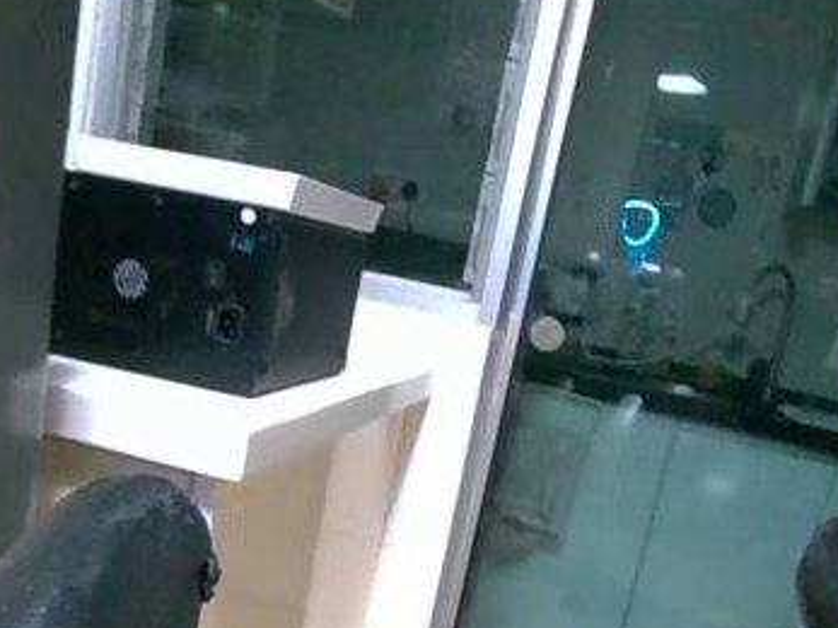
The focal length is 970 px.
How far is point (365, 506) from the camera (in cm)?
97.7
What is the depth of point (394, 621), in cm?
107.9
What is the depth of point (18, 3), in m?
0.403
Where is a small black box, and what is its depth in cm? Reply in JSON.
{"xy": [194, 288], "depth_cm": 69.8}
